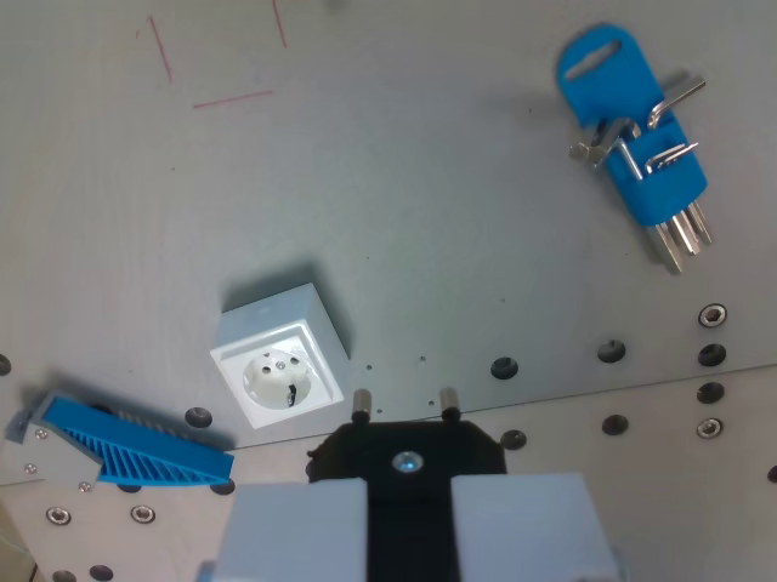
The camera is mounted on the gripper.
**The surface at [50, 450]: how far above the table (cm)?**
Its height is 3.5 cm.

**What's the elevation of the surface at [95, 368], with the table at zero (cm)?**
Its height is 0.0 cm.

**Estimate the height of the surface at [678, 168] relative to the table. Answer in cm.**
It's 1.7 cm up.

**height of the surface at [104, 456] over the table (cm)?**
Its height is 2.8 cm.

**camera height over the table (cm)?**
The camera is at 38.2 cm.

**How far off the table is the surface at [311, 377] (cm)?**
It's 4.6 cm up.

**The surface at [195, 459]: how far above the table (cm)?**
It's 2.1 cm up.

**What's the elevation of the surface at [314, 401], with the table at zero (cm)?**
Its height is 4.7 cm.

